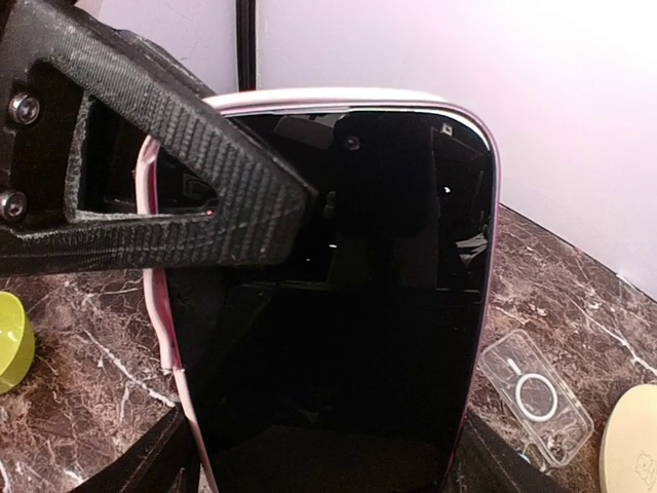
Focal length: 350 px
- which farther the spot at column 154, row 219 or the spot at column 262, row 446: the spot at column 262, row 446
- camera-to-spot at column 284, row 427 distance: 3.3 inches
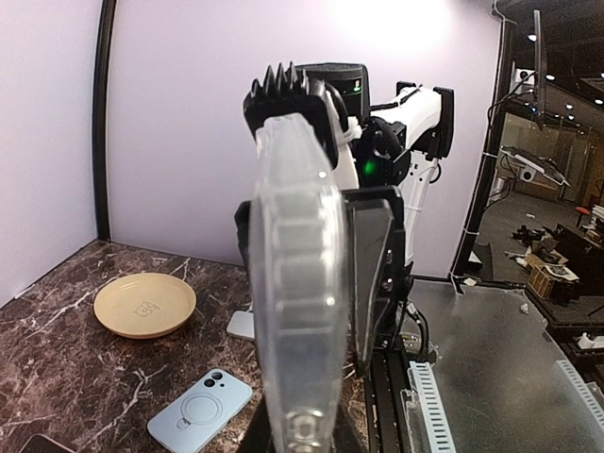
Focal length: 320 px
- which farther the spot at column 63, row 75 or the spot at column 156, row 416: the spot at column 63, row 75
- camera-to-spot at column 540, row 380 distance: 17.9 inches
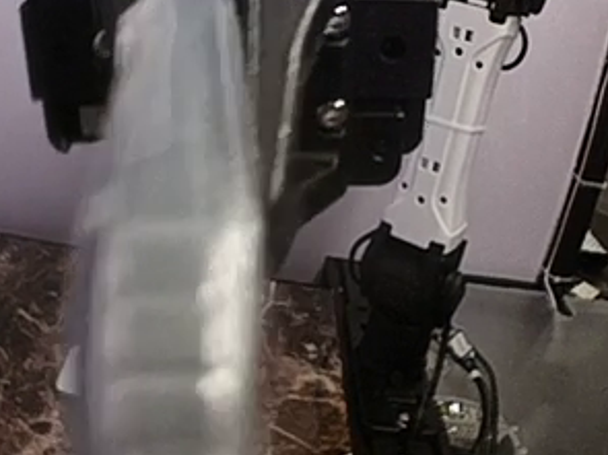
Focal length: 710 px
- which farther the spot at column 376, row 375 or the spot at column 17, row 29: the spot at column 17, row 29
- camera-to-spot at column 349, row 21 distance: 6.5 inches
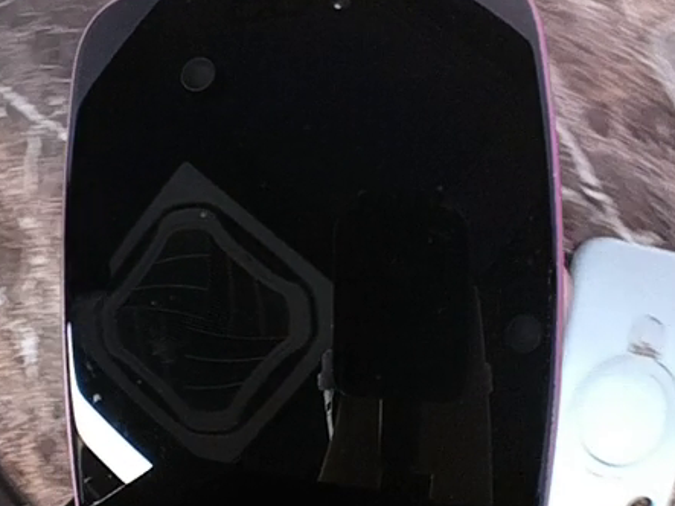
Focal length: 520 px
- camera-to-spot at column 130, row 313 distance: 2.8 inches
